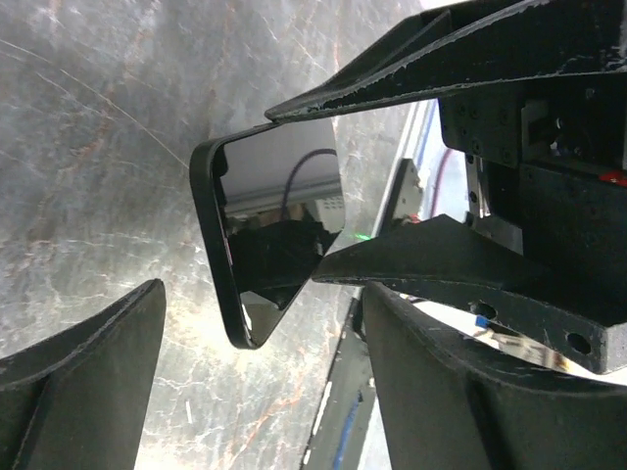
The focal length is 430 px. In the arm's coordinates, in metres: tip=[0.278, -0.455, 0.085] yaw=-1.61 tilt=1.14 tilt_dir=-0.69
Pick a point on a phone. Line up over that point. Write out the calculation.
Phone: at (265, 176)
Spot straight below the gripper: (264, 289)
Offset right in the picture ≈ 0.007 m
Offset up in the picture ≈ 0.040 m
Picture right, in the arm's axes = (cos(yaw), sin(yaw)) = (cos(-1.61), sin(-1.61)) = (-0.039, -0.999)
Picture up, in the arm's axes = (-sin(yaw), cos(yaw)) = (0.999, -0.039)
Move = offset right × picture right + offset up × picture up = 0.007 × (-0.039, -0.999) + 0.040 × (0.999, -0.039) = (0.040, -0.009) m
Target = tip + move = (0.278, -0.455) + (0.040, -0.009) = (0.318, -0.464) m
Length of the move = √(0.040² + (-0.009)²) = 0.041 m
Lined up before the move (within 0.02 m)? 0.041 ≥ 0.02, so no
